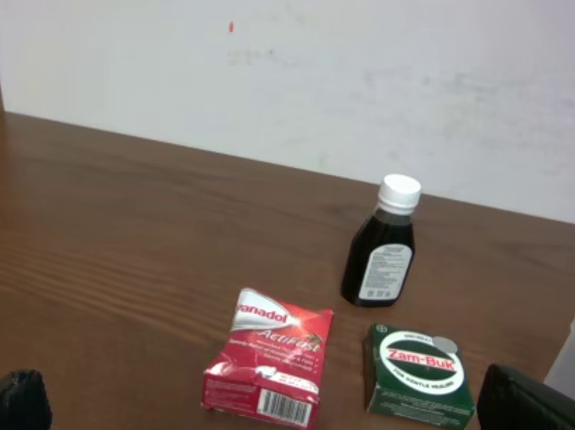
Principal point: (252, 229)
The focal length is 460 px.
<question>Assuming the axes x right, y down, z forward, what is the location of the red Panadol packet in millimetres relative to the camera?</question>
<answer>(6, 85, 267)</answer>
